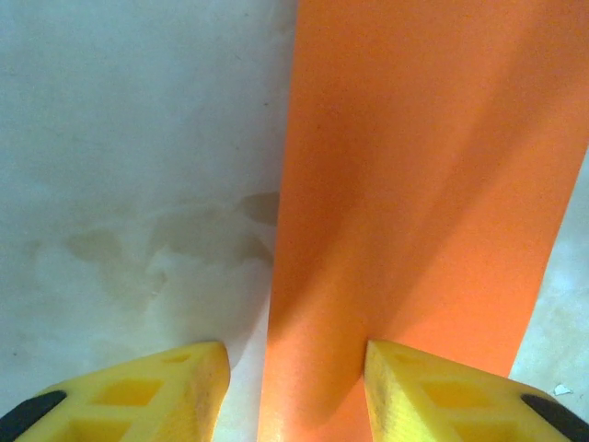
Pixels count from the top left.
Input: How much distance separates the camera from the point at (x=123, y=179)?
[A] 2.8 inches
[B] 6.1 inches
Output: [A] 2.8 inches
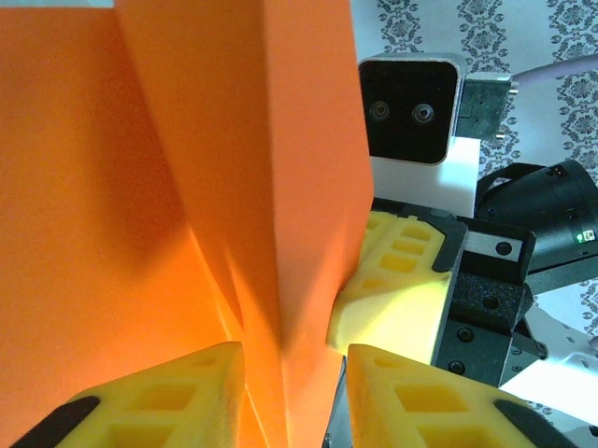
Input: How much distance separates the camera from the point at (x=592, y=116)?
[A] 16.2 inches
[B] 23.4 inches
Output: [B] 23.4 inches
